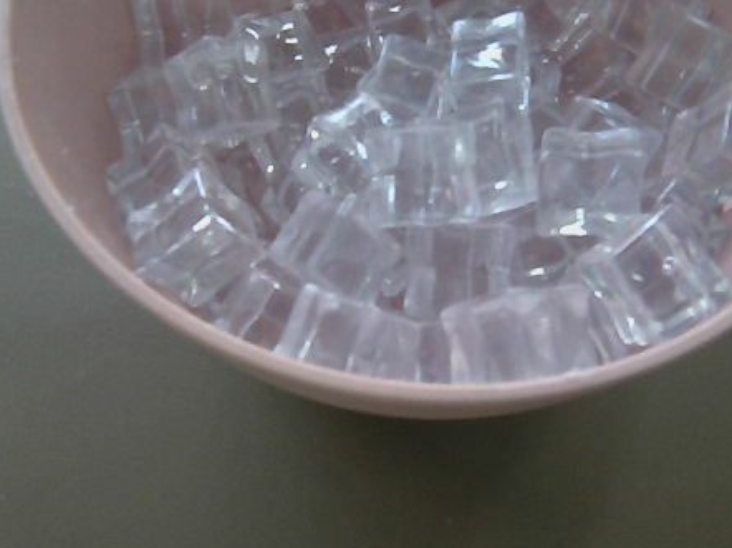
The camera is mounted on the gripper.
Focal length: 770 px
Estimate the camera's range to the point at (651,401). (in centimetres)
Its depth is about 24.6 cm.

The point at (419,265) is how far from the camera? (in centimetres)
It's roughly 19.5 cm from the lens.

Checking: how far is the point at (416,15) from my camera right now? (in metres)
That's 0.241 m.

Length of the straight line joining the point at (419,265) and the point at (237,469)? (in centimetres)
I'd say 9.3 cm.

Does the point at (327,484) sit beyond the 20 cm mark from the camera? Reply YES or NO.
YES.

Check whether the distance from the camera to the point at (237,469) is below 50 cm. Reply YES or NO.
YES.

